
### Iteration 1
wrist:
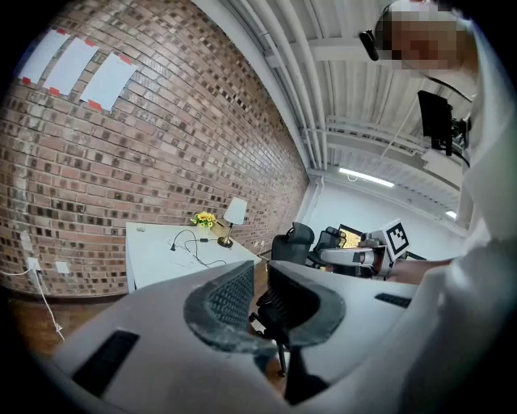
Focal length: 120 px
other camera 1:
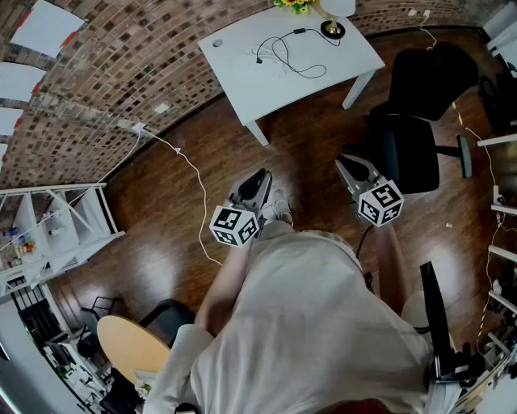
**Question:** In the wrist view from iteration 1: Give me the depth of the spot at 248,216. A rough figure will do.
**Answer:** About 169 centimetres.

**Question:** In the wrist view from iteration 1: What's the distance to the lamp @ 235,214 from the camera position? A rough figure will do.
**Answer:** About 88 centimetres.


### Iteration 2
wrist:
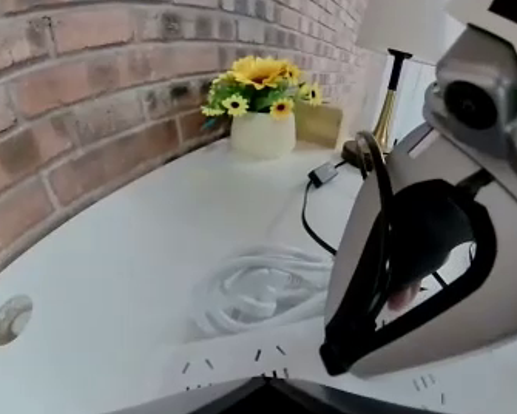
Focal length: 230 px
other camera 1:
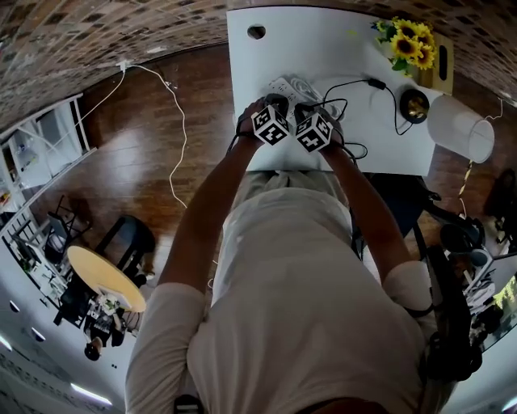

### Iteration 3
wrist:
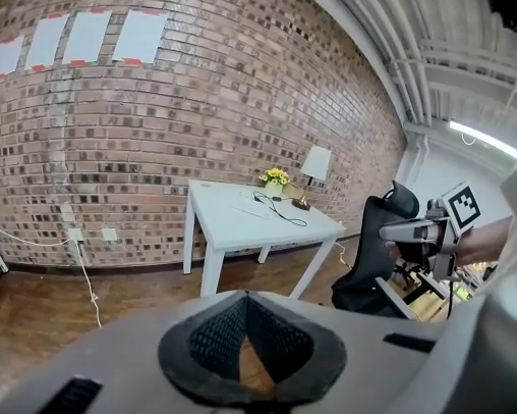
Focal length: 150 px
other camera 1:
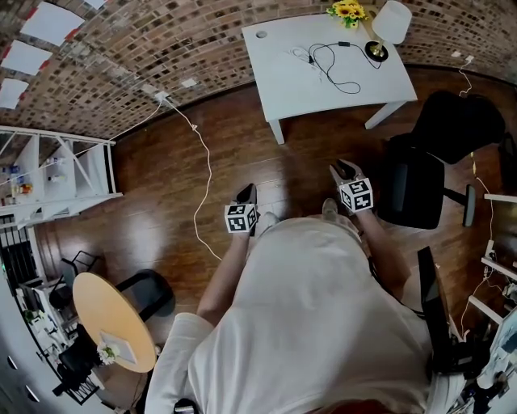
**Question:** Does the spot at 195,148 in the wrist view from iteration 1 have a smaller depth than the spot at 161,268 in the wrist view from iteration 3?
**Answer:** Yes.

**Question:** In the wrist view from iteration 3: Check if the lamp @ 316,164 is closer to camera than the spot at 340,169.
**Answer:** Yes.

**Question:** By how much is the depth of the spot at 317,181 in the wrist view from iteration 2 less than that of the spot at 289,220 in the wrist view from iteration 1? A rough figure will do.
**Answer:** 320 centimetres.

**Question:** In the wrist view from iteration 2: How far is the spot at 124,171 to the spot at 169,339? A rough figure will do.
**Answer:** About 29 centimetres.

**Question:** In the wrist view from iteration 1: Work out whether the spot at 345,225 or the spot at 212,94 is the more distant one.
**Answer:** The spot at 345,225.

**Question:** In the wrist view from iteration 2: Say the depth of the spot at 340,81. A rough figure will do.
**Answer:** About 126 centimetres.

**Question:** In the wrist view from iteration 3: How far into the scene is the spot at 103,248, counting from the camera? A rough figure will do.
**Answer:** About 70 centimetres.

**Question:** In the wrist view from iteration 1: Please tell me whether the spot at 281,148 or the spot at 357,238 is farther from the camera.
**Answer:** The spot at 357,238.

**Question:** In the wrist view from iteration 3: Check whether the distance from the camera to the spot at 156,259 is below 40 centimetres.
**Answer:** No.

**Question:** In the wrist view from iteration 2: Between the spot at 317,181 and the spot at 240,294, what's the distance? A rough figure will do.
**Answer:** About 24 centimetres.

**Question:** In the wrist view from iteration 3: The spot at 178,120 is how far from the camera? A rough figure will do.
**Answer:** About 69 centimetres.

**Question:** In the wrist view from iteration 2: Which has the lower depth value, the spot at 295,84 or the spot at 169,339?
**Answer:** The spot at 169,339.

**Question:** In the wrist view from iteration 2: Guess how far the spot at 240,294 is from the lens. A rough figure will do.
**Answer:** About 15 centimetres.

